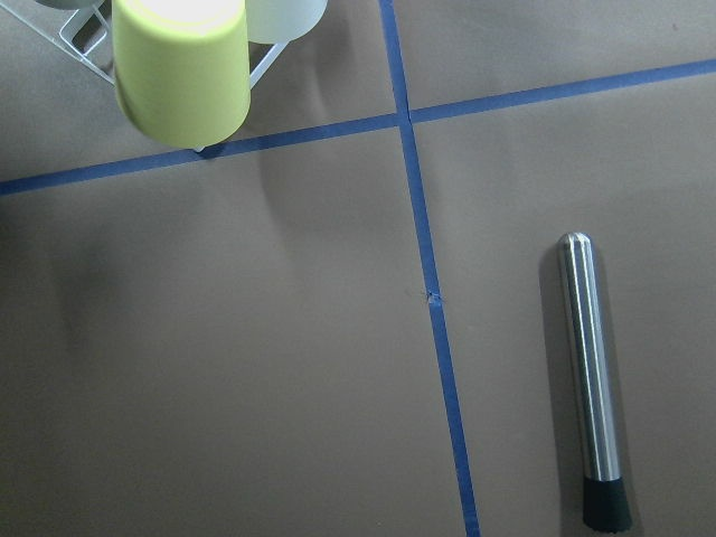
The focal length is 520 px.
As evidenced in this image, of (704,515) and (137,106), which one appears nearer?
(137,106)

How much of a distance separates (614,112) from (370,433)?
0.969 feet

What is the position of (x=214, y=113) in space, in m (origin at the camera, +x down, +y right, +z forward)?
(-0.085, -0.078, 0.281)

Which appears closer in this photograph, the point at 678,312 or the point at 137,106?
the point at 137,106

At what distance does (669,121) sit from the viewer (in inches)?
14.86

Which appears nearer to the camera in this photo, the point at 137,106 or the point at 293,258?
the point at 137,106

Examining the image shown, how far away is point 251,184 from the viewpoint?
386mm

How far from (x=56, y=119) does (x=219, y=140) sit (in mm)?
175

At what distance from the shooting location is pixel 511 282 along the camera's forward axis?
1.249ft

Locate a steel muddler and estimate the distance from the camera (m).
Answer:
(590, 368), 0.368 m

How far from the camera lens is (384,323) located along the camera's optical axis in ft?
1.260

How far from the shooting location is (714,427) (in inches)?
14.97

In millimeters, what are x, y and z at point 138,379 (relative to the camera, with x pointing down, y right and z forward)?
(81, -165, 389)

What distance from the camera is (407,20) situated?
381mm

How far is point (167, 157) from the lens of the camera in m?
0.386

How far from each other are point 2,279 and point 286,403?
0.234 metres

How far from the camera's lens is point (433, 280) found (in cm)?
38.3

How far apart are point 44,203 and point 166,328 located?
132 millimetres
